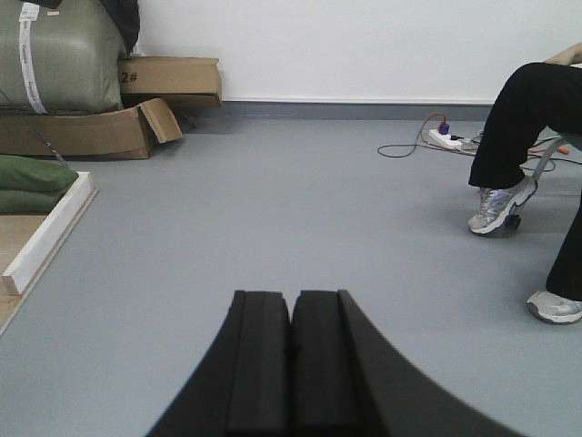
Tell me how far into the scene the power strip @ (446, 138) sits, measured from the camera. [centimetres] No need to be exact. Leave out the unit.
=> 246
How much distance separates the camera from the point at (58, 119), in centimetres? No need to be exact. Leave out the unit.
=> 206
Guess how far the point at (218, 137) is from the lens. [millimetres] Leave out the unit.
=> 2504
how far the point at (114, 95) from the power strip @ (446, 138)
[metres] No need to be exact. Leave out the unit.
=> 1.71
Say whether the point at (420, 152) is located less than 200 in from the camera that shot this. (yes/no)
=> yes
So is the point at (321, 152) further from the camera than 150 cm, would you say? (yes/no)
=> yes
